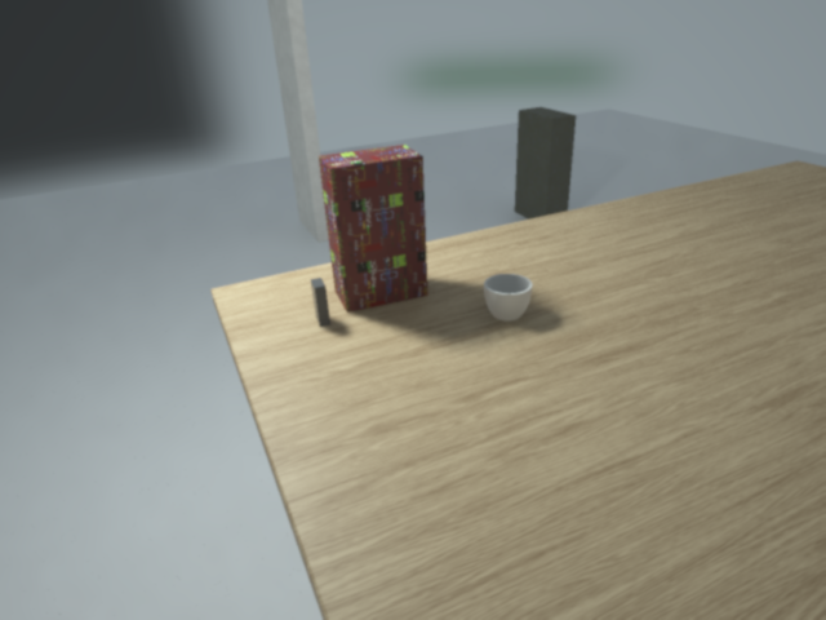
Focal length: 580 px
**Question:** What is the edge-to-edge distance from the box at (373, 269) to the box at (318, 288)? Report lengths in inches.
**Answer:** 1.2

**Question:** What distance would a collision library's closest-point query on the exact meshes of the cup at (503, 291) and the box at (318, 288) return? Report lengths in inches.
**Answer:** 8.6

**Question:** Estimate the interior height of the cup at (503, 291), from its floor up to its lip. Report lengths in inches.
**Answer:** 1.8

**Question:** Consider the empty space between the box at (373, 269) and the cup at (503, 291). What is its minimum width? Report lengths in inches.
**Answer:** 3.8

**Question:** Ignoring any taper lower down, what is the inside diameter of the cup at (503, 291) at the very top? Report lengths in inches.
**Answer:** 2.3

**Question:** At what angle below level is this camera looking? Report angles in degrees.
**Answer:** 29

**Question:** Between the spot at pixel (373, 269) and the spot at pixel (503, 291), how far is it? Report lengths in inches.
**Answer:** 7.5

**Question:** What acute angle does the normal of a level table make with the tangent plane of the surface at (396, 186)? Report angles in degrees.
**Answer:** 0

